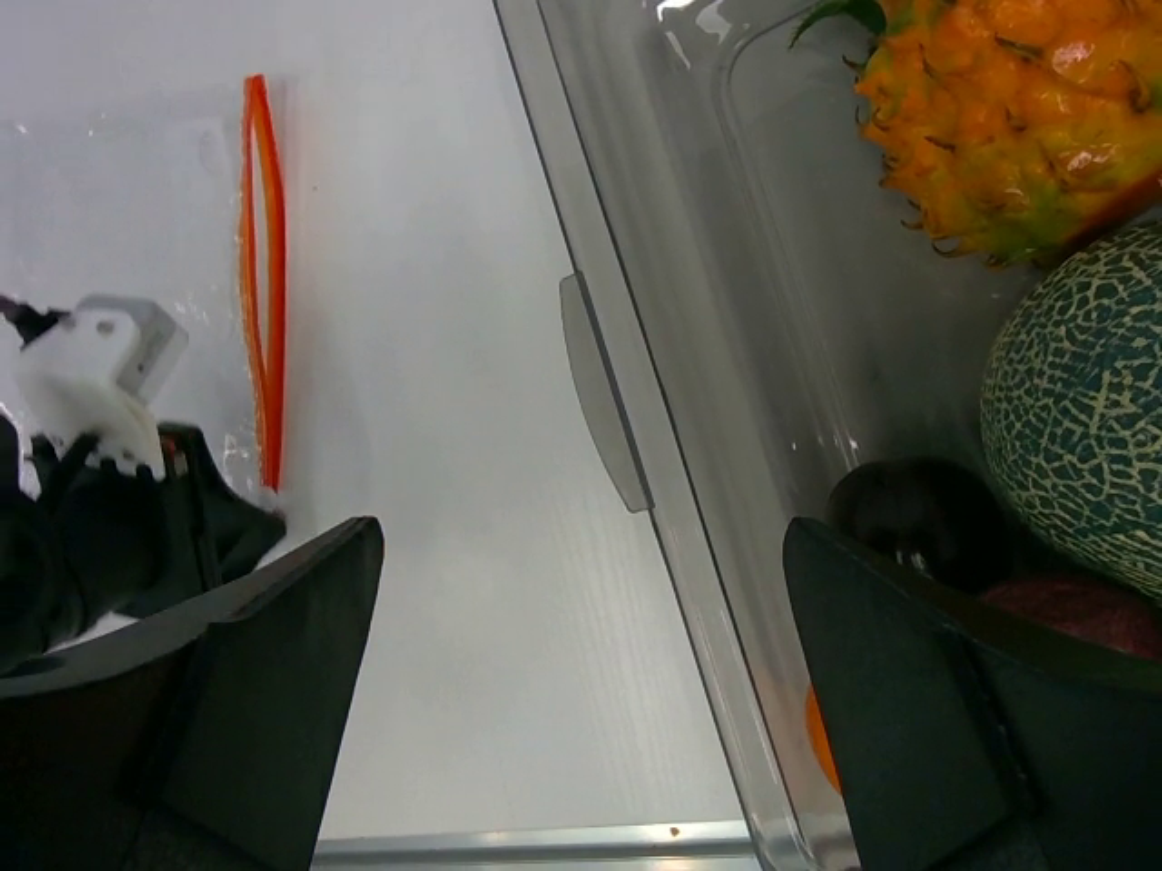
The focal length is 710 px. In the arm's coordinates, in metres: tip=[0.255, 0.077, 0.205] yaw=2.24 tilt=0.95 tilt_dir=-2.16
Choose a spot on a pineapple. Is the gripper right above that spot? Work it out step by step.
Pineapple: at (1014, 109)
Spot straight below the gripper: (709, 500)
Error right in the image ≈ 0.094 m
Error up in the image ≈ 0.113 m
Image right, in the arm's axes = (cos(yaw), sin(yaw)) = (cos(2.24), sin(2.24)) = (-0.620, 0.784)
Image up, in the arm's axes = (-sin(yaw), cos(yaw)) = (-0.784, -0.620)
Move = error right · image right + error up · image up = 0.094 · (-0.620, 0.784) + 0.113 · (-0.784, -0.620) = (-0.147, 0.004) m
Goal = tip + move = (0.255, 0.077) + (-0.147, 0.004) = (0.108, 0.081) m
Distance to move = √((-0.147)² + 0.004²) = 0.147 m
Lined up (within 0.02 m)? 0.147 ≥ 0.02, so no
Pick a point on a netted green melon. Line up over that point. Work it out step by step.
Netted green melon: at (1072, 400)
Spot straight below the gripper: (709, 500)
Error right in the image ≈ 0.105 m
Error up in the image ≈ 0.031 m
Image right, in the arm's axes = (cos(yaw), sin(yaw)) = (cos(2.24), sin(2.24)) = (-0.620, 0.784)
Image up, in the arm's axes = (-sin(yaw), cos(yaw)) = (-0.784, -0.620)
Move = error right · image right + error up · image up = 0.105 · (-0.620, 0.784) + 0.031 · (-0.784, -0.620) = (-0.089, 0.063) m
Goal = tip + move = (0.255, 0.077) + (-0.089, 0.063) = (0.166, 0.140) m
Distance to move = √((-0.089)² + 0.063²) = 0.109 m
Lined up to begin with (within 0.02 m)? 0.109 ≥ 0.02, so no
